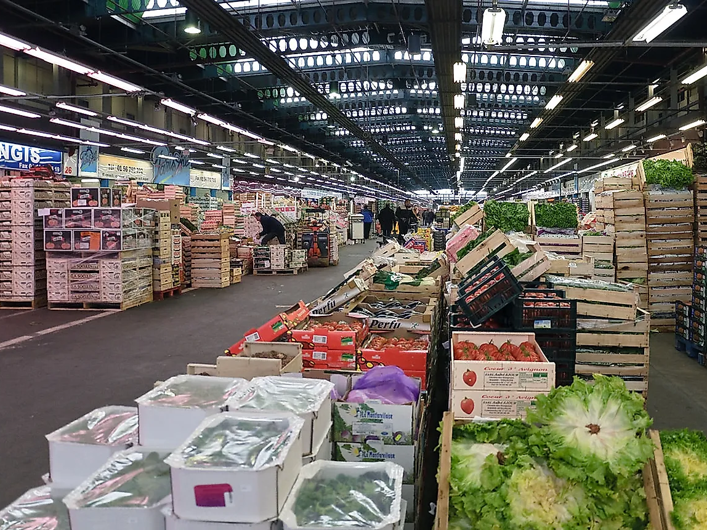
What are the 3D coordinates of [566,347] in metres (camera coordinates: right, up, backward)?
(1.82, -0.71, -4.76)

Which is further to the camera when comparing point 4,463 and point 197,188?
point 197,188

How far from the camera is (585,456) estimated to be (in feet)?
6.86

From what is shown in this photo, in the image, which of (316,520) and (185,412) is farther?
(185,412)

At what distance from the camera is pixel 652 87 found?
1631 cm

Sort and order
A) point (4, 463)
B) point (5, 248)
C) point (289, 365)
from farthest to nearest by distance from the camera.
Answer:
point (5, 248)
point (4, 463)
point (289, 365)

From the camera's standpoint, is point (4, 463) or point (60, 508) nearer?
point (60, 508)

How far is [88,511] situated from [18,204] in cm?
1106

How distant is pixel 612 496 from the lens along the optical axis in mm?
2075

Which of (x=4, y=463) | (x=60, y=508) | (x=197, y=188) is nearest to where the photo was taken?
(x=60, y=508)

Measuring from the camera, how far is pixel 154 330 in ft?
30.6

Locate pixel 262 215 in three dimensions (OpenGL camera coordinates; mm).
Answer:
(-2843, 1564, -17830)

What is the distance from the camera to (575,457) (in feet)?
6.87

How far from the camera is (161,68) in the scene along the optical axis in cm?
1517

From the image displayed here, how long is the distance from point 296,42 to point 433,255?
7.13 m

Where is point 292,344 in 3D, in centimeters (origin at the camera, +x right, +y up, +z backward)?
(-44, -57, -407)

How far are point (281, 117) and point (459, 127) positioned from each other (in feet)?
24.1

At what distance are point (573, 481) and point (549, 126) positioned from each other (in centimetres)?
2300

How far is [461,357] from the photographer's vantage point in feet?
13.2

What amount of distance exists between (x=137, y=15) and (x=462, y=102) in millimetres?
8022

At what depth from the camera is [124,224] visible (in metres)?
11.2

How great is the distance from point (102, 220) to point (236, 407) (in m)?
9.70

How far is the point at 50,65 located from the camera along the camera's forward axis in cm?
1757
